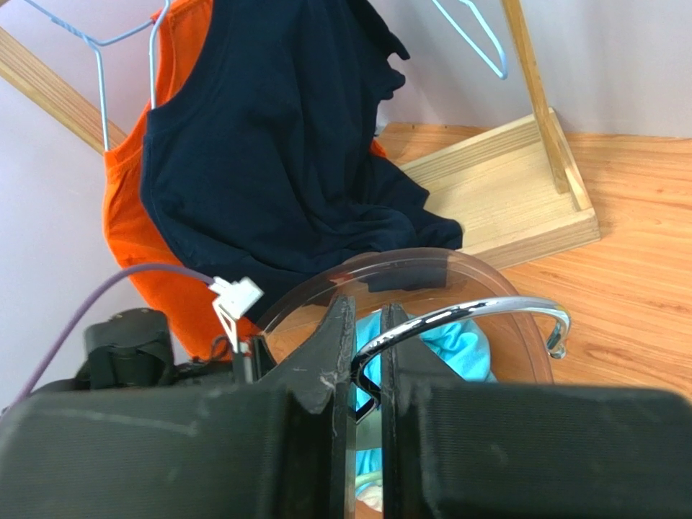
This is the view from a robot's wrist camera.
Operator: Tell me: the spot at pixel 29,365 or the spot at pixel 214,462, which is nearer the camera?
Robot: The spot at pixel 214,462 sits closer.
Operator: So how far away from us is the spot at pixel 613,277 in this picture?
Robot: Looks like 563 mm.
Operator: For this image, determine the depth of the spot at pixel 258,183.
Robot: The spot at pixel 258,183 sits about 579 mm away.
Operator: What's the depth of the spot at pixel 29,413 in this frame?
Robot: It's roughly 35 mm from the lens.
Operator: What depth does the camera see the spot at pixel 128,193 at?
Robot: That's 526 mm.
